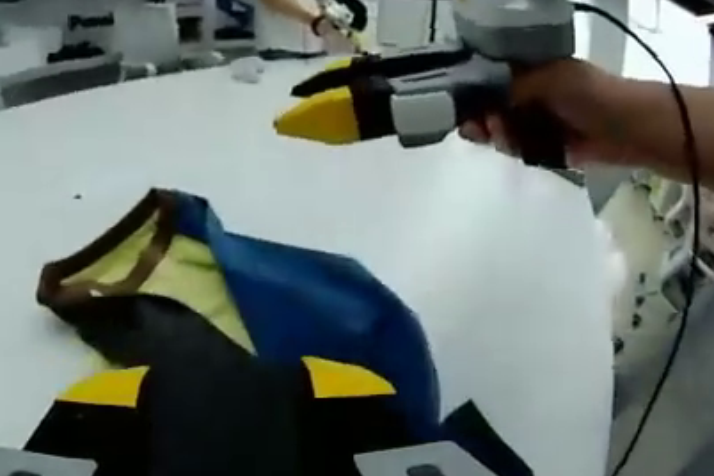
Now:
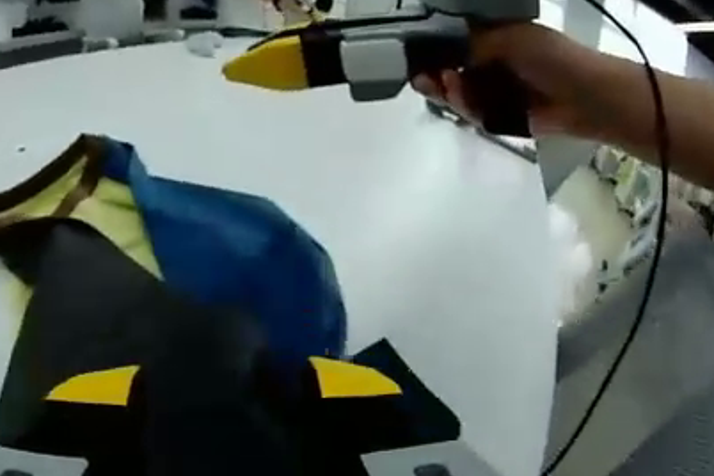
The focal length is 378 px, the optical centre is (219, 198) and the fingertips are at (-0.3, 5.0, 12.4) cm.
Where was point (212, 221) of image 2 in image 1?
[300, 288]
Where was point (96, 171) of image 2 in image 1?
[170, 227]
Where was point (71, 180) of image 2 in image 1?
[143, 238]
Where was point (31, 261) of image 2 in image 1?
[111, 336]
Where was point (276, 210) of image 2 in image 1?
[363, 271]
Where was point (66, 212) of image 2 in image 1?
[142, 277]
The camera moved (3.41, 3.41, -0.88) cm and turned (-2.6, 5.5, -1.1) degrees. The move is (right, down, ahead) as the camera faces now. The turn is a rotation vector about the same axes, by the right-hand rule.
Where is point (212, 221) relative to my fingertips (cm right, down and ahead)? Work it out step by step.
Match in image 1: (300, 288)
Lens distortion: small
Without the rotation = (300, 288) rotated by (2.6, -5.5, 1.1) degrees = (261, 270)
Disparity in x = 261 − 212 = 49 px
Pixels from centre = 261 − 219 = 42 px
Depth = (focal length × move right − pixels from centre × move ahead) / disparity = (378 × 3.41 − 42 × (-0.88)) / 49 = (1288.98 − (-36.96)) / 49 = 1325.94 / 49 = 27.1 cm
Right of the camera = (x − centre x) × depth / focal length = (212 − 219) × 27.1 / 378 = -0.5 cm
Down from the camera = (y − centre y) × depth / focal length = (221 − 198) × 27.1 / 378 = 1.6 cm
From the fingertips = (right, down, depth) − fingertips = (-0.5, 1.6, 27.1) − (-0.3, 5.0, 12.4) = (-0.2, -3.4, 14.7) cm
Between the fingers? no
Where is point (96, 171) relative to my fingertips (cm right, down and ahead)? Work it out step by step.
Match in image 1: (170, 227)
Lens distortion: small
Without the rotation = (170, 227) rotated by (2.6, -5.5, 1.1) degrees = (132, 209)
Disparity in y = 209 − 171 = 38 px
Pixels from centre = 209 − 198 = 11 px
Depth = (focal length × move down − pixels from centre × move ahead) / disparity = (378 × 3.41 − 11 × (-0.88)) / 38 = (1288.98 − (-9.68)) / 38 = 1298.66 / 38 = 34.2 cm
Right of the camera ≈ -11.6 cm
Down from the camera ≈ -2.6 cm
From the fingertips = (right, down, depth) − fingertips = (-11.6, -2.6, 34.2) − (-0.3, 5.0, 12.4) = (-11.3, -7.6, 21.8) cm
Between the fingers? no
